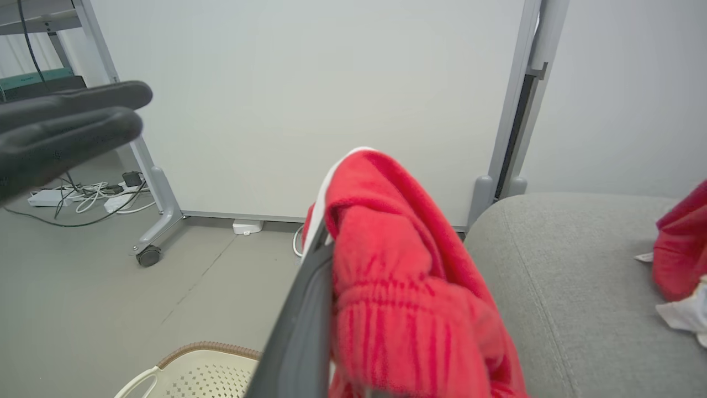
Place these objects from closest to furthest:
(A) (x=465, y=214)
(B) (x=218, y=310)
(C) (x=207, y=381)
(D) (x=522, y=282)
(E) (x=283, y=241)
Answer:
(D) (x=522, y=282) < (C) (x=207, y=381) < (B) (x=218, y=310) < (A) (x=465, y=214) < (E) (x=283, y=241)

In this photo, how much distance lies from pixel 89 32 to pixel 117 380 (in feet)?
2.680

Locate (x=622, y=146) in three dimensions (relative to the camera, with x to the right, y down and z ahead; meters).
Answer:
(0.618, -0.115, 0.587)

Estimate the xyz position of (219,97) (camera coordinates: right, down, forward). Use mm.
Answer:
(-335, -256, 685)

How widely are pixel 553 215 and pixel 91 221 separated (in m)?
1.456

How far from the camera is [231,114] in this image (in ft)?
2.316

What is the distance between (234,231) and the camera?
92.2 cm

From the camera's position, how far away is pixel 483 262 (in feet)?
1.217

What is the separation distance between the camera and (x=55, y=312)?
0.673 meters

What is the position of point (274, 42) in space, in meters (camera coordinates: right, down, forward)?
(-0.170, -0.345, 0.597)

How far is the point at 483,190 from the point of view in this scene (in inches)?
27.57

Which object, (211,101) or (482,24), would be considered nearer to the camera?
(482,24)

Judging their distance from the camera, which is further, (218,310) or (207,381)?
(218,310)

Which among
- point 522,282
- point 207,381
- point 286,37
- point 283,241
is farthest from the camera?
point 283,241

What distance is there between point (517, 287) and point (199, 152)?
32.49 inches

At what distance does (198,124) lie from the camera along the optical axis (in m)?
0.735

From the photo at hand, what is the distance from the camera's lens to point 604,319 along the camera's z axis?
220 mm

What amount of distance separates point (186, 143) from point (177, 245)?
34.9 cm

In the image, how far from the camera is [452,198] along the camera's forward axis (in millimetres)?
732

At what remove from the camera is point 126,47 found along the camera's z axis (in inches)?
25.80

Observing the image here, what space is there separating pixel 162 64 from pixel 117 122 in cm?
73.7

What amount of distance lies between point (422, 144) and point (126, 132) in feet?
2.055

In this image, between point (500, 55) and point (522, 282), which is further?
point (500, 55)
